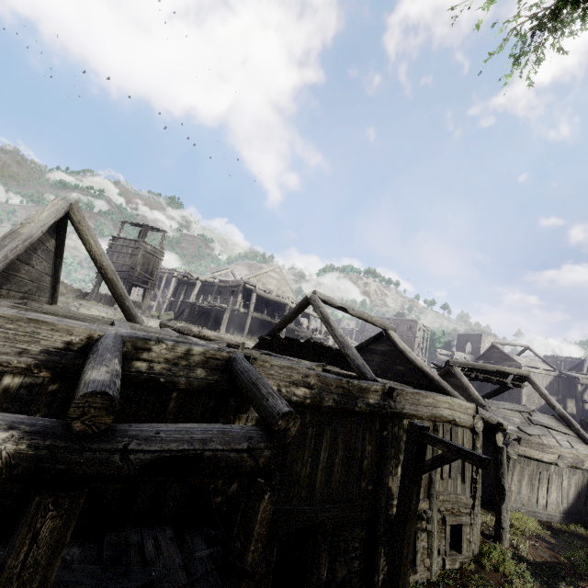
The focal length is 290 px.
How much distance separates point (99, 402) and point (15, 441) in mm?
667

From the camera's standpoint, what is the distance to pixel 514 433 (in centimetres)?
1411

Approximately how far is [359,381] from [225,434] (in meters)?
4.95

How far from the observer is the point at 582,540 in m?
12.1

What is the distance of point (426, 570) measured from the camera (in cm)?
841

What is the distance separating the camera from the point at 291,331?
32.2m

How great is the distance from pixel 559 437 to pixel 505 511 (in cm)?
664

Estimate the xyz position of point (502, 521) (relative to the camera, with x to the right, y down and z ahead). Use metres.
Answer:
(7.65, 8.36, 10.80)

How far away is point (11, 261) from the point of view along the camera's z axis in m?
5.73

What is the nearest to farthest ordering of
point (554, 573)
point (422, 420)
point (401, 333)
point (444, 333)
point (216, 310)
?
1. point (422, 420)
2. point (554, 573)
3. point (216, 310)
4. point (401, 333)
5. point (444, 333)

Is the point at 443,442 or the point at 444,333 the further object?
the point at 444,333

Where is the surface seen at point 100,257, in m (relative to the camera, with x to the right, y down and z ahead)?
(-6.28, -1.18, 9.55)

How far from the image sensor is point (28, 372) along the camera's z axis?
4.34m

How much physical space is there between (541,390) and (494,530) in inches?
398

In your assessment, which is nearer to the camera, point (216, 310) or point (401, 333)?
point (216, 310)

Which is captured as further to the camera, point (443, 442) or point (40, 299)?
point (40, 299)

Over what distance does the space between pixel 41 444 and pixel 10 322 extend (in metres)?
2.63

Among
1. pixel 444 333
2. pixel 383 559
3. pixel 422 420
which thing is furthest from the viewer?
pixel 444 333

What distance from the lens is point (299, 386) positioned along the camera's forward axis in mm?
6855

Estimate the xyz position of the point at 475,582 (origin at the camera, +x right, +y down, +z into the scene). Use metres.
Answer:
(5.32, 8.48, 8.62)

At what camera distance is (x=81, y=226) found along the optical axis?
352 inches

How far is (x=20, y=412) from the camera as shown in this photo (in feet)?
14.1

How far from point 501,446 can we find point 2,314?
1516 cm
